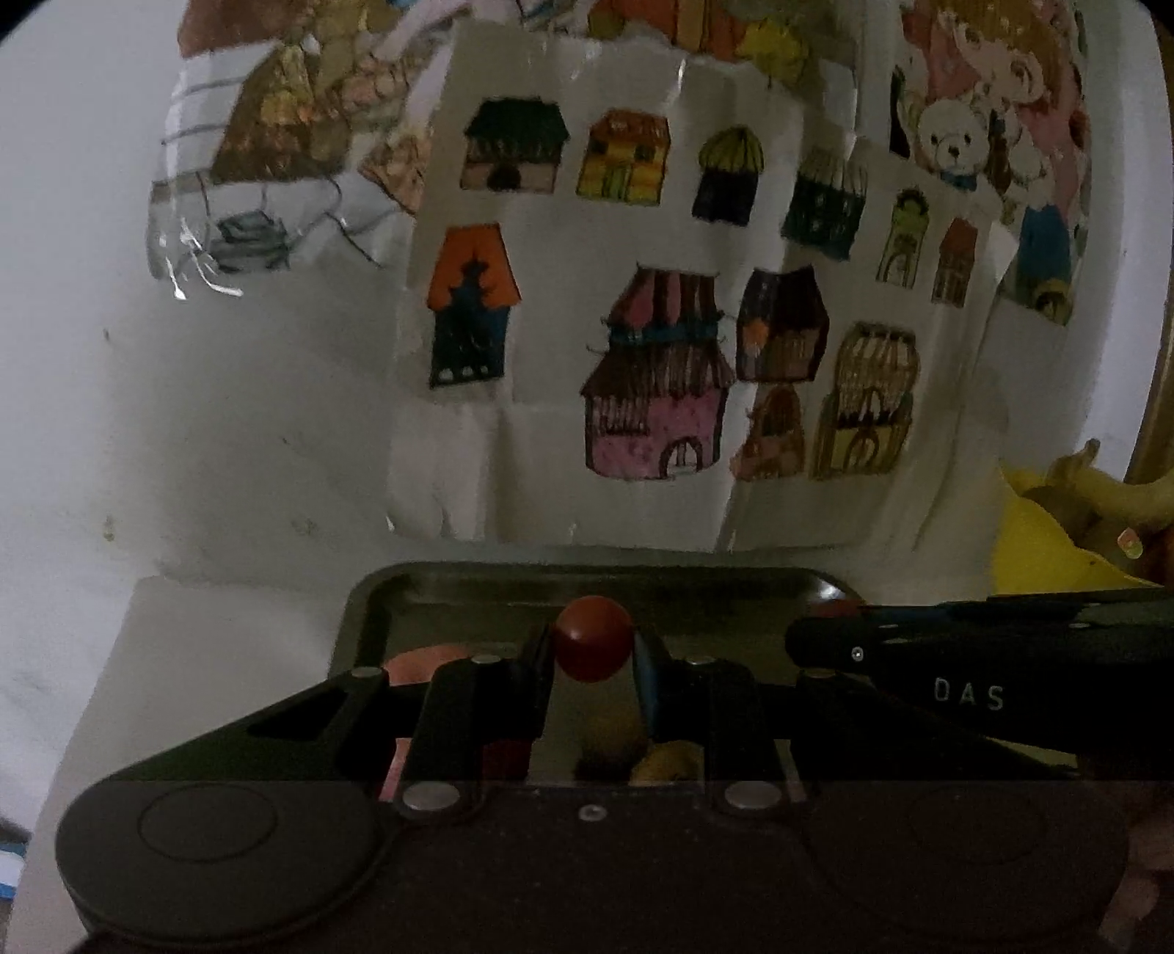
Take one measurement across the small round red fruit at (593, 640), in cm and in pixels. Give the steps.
Real size ≈ 2.5 cm
Opposite edges: (593, 595), (593, 682)
Apparent size = 682 - 595 = 87 px
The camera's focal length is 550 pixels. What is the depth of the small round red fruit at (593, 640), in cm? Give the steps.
Distance from the camera = focal length × real size / apparent size = 550 × 2.5 / 87 = 15.8 cm
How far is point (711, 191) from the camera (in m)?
0.237
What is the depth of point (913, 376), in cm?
31.2
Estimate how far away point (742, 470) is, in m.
0.303
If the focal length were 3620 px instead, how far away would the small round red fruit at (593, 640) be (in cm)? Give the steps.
Distance from the camera = focal length × real size / apparent size = 3620 × 2.5 / 87 = 104.0 cm
